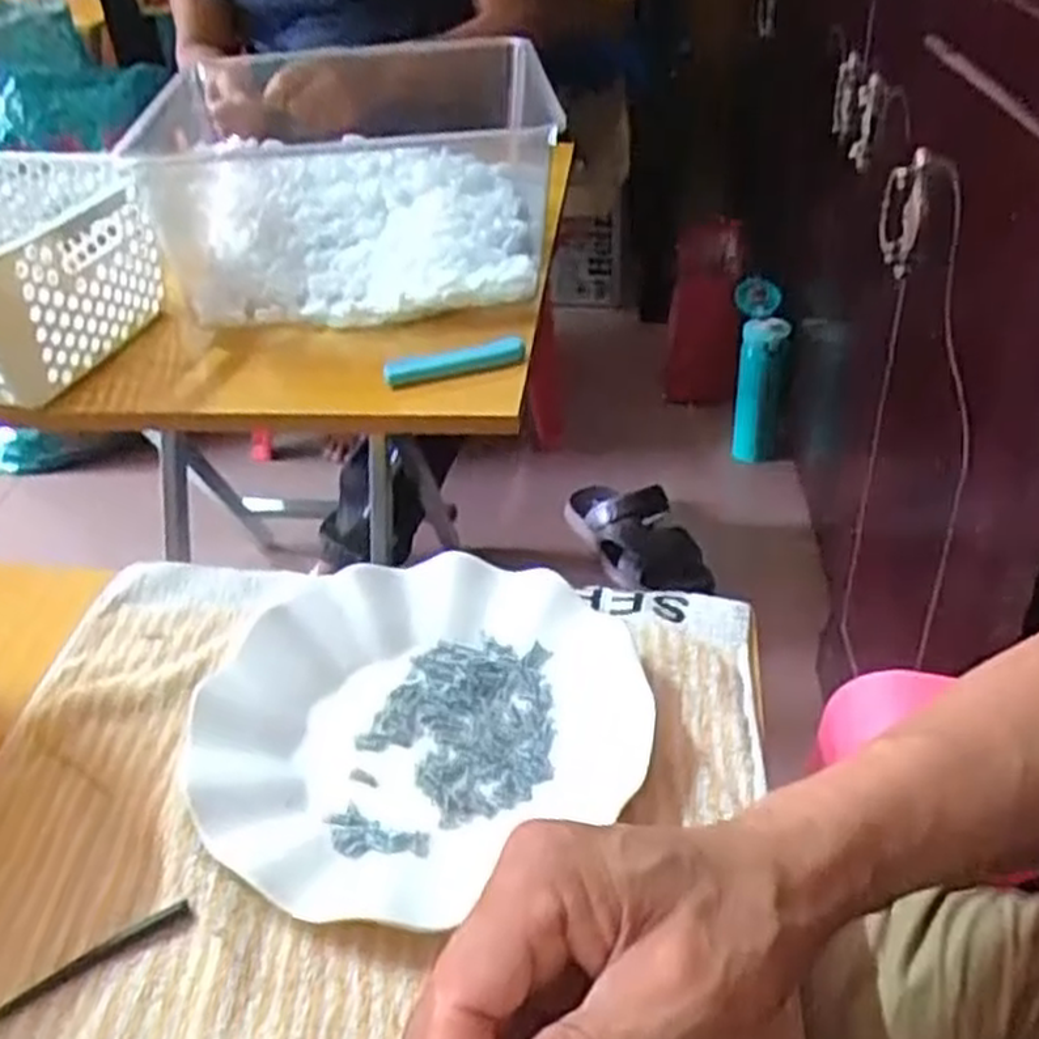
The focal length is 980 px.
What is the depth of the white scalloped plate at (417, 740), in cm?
40.7
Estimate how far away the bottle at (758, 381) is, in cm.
147.7
